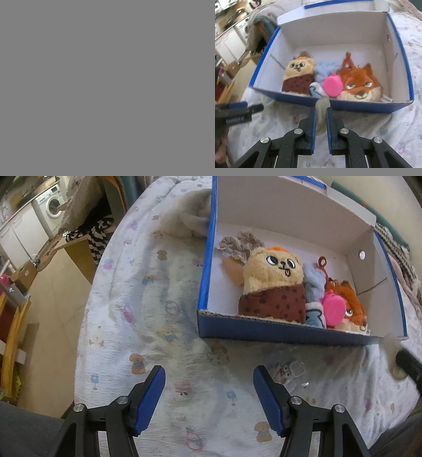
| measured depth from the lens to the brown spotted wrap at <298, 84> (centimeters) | 26.7 |
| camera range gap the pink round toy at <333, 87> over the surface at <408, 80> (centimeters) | 10.9 |
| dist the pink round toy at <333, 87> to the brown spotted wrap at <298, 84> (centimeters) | 8.9 |
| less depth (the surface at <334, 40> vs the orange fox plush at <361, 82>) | orange fox plush at <361, 82> |
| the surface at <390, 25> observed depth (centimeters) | 18.5 |
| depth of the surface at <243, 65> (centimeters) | 183.3 |
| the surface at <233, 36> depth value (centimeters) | 184.4 |
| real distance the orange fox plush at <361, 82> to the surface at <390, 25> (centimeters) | 15.7 |
